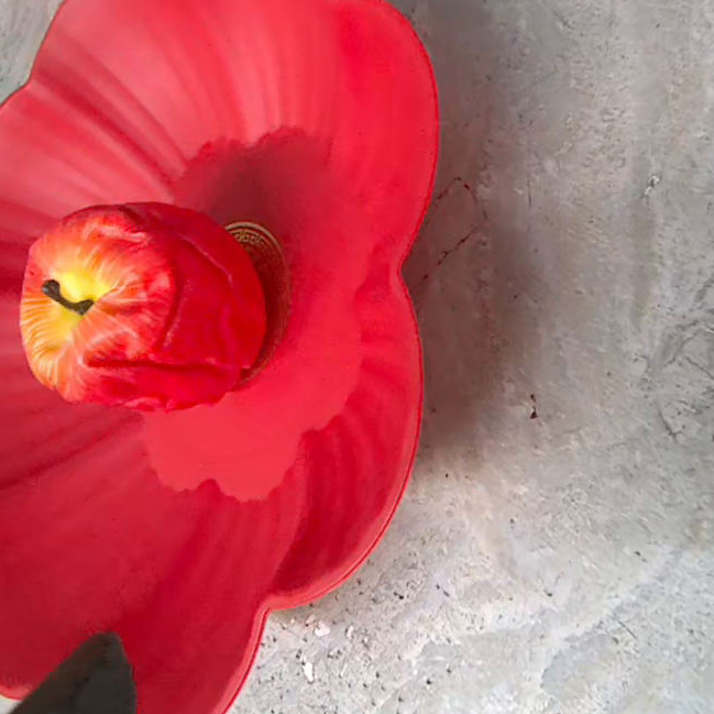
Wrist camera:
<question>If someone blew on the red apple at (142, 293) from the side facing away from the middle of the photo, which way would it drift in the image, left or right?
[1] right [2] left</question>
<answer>1</answer>
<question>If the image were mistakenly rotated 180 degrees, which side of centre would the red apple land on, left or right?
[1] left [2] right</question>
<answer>2</answer>
